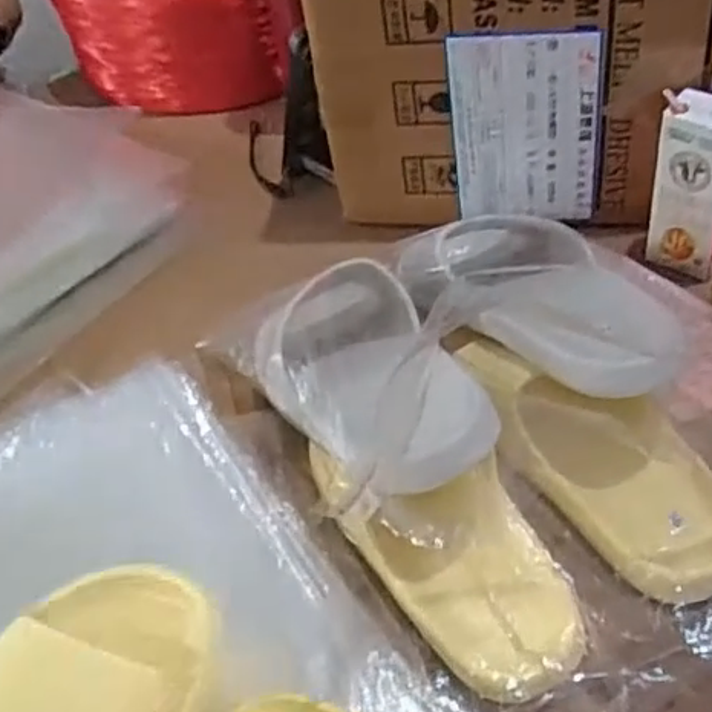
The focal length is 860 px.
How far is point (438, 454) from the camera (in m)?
0.448
